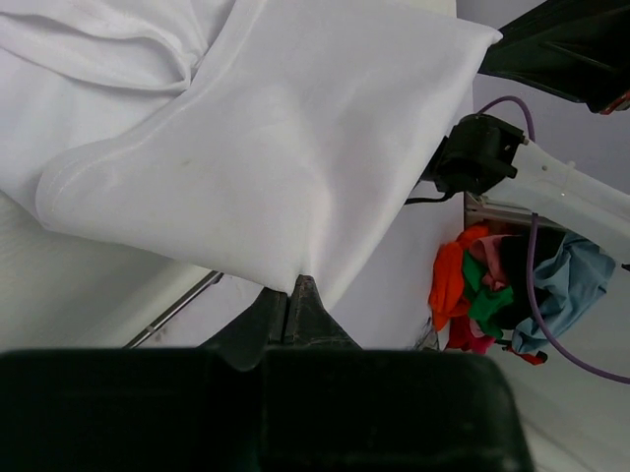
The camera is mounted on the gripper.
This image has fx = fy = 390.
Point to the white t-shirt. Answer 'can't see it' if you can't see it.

(267,138)

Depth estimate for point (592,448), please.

95.8cm, roughly.

